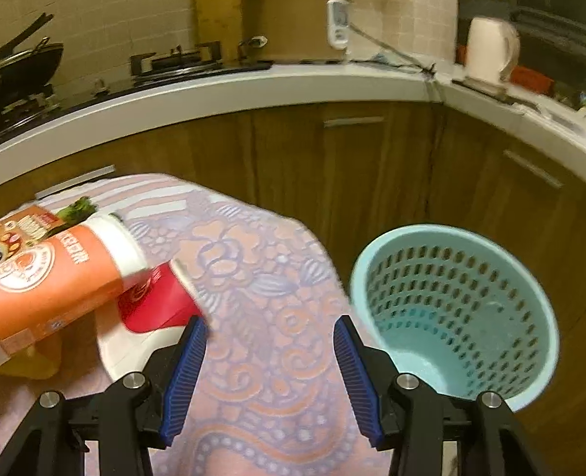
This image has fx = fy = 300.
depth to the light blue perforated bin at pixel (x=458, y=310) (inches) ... 16.4
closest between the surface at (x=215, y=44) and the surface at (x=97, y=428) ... surface at (x=97, y=428)
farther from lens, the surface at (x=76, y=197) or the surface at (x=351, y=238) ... surface at (x=351, y=238)
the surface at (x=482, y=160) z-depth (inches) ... 21.1
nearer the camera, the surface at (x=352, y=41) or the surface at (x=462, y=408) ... surface at (x=462, y=408)
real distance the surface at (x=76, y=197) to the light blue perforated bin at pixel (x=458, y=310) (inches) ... 23.3
